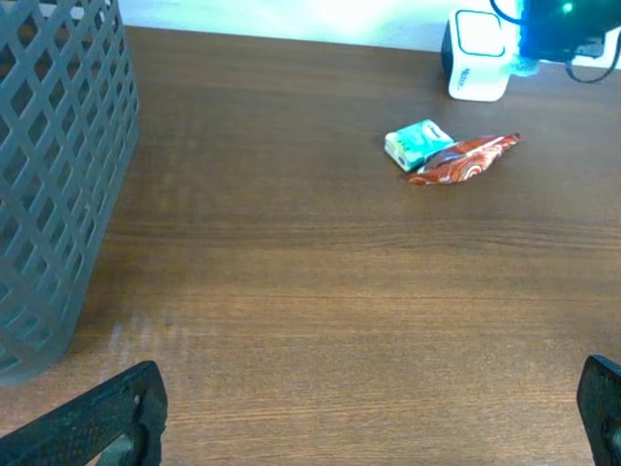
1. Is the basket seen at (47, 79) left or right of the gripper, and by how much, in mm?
Maybe 218 millimetres left.
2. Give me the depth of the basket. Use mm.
It's 277 millimetres away.
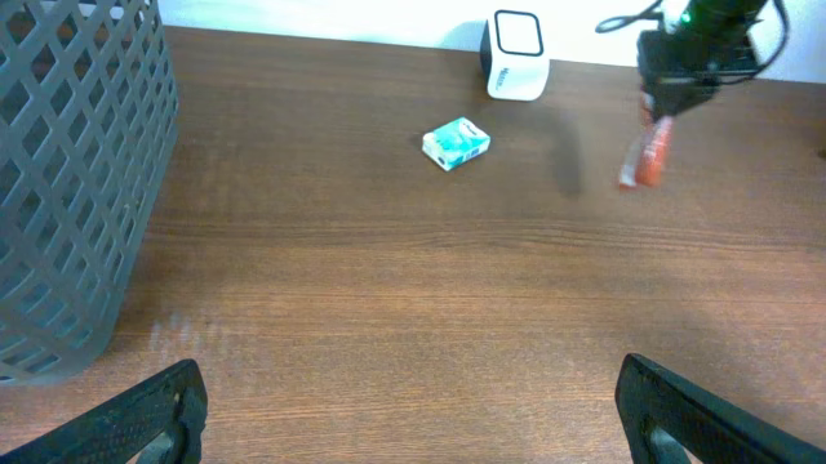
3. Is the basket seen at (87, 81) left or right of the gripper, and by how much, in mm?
Maybe 219 millimetres left.
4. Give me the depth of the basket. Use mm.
It's 277 millimetres away.
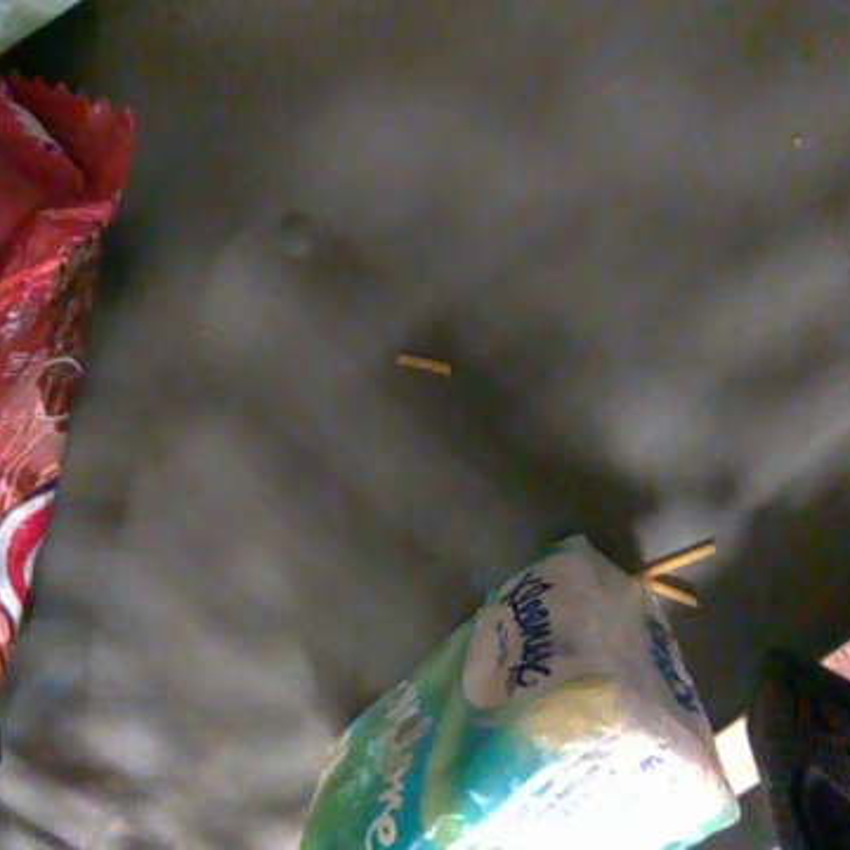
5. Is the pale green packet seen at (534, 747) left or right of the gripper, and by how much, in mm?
Maybe 23 millimetres right.
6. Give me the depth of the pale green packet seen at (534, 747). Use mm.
It's 104 millimetres away.
